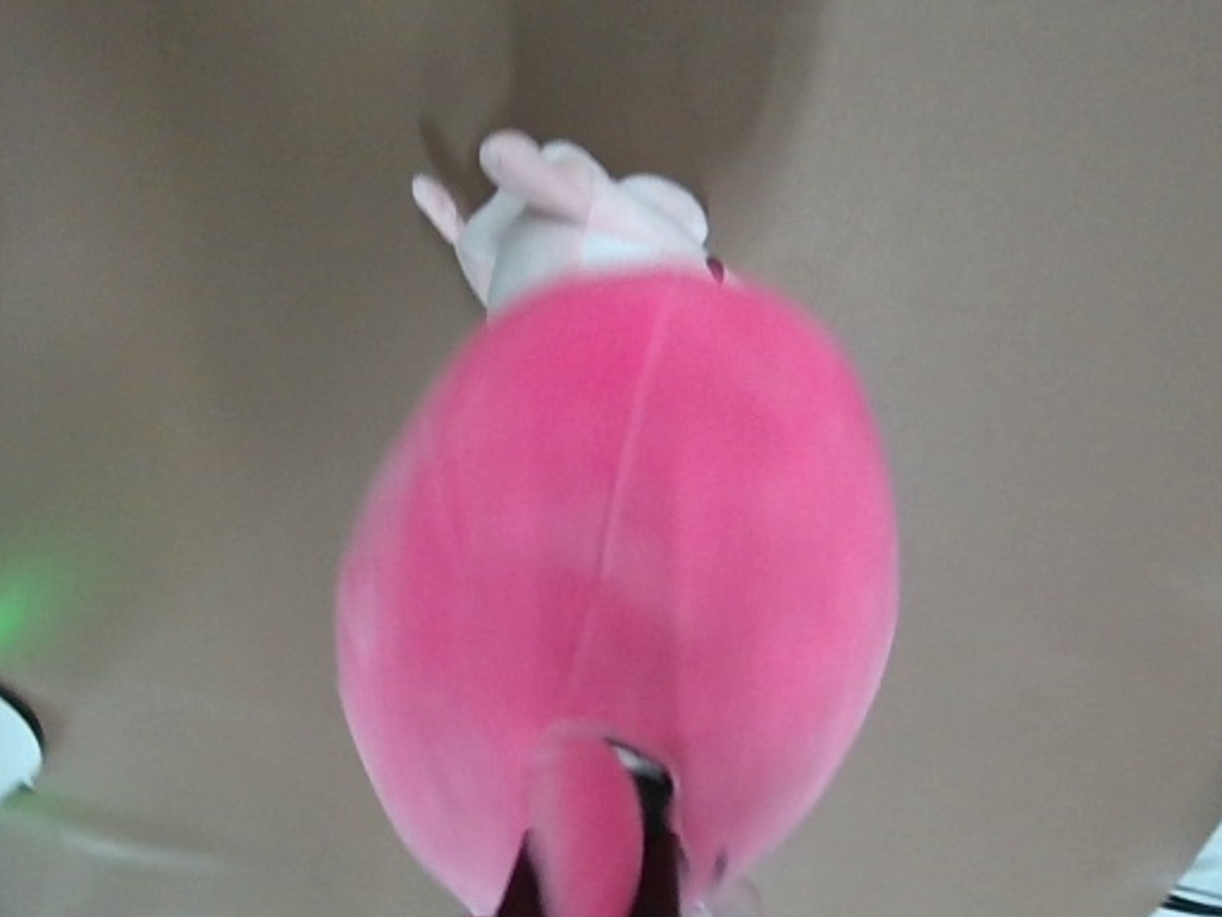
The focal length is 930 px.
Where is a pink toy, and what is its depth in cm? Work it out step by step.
Location: (621, 540)
Edge pixels: (354, 534), (807, 809)
Apparent size = √((807 − 354)² + (809 − 534)²) = 530 px
Physical size ≈ 10.4 cm
Distance from the camera = focal length × physical size / apparent size = 930 × 10.4 / 530 = 18.2 cm
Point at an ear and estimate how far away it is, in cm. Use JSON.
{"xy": [430, 197], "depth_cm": 45.0}
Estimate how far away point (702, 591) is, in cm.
16.9
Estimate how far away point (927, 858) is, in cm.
72.2
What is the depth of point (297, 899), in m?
0.867
